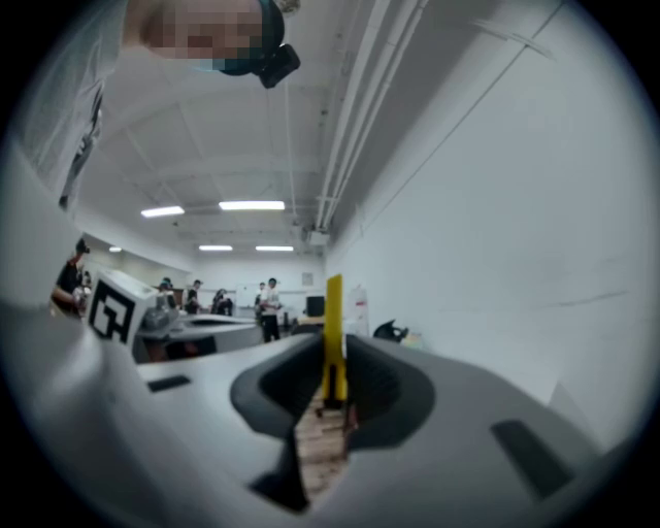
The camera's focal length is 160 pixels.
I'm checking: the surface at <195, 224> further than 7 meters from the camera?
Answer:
Nope.
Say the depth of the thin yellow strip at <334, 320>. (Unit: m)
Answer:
Approximately 0.11 meters.
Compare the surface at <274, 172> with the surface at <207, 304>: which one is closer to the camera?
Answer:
The surface at <274, 172>.
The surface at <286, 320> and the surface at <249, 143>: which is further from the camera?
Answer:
The surface at <286, 320>.
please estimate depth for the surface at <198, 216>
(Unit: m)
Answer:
Approximately 3.92 meters.
